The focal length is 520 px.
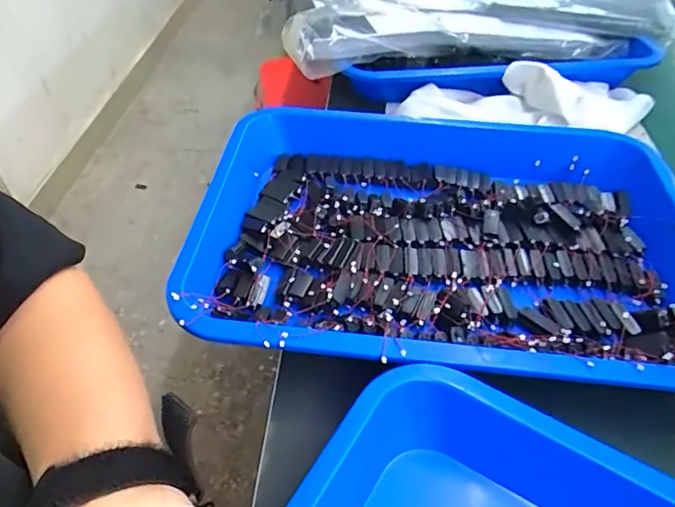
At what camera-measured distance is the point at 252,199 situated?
44.2cm

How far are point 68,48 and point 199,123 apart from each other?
484 millimetres

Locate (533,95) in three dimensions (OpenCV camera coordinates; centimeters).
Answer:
(20.6, -16.6, 55.4)

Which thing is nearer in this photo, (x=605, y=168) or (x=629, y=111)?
(x=605, y=168)

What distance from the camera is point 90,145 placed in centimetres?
199.3

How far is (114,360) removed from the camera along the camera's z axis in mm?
262

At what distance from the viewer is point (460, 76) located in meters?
0.556

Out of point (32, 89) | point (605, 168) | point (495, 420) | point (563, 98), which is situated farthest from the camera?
point (32, 89)

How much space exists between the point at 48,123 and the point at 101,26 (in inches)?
18.60

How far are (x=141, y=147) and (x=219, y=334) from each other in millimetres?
1523

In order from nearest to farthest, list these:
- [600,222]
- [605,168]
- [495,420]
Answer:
[495,420]
[600,222]
[605,168]

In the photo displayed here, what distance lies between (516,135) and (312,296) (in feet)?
0.813

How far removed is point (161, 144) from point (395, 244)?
1428 millimetres

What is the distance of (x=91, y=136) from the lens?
200.6 centimetres

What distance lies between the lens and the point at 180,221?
1.452 meters

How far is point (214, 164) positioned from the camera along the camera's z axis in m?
1.657

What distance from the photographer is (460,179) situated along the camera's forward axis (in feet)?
1.537

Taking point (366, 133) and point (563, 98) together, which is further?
point (563, 98)

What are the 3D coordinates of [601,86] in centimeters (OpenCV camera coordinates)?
(29.2, -18.6, 58.9)

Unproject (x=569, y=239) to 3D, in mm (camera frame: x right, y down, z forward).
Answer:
(180, -11, 411)

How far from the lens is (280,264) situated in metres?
0.391

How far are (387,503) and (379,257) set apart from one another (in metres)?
0.176

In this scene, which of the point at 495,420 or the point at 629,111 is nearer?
the point at 495,420
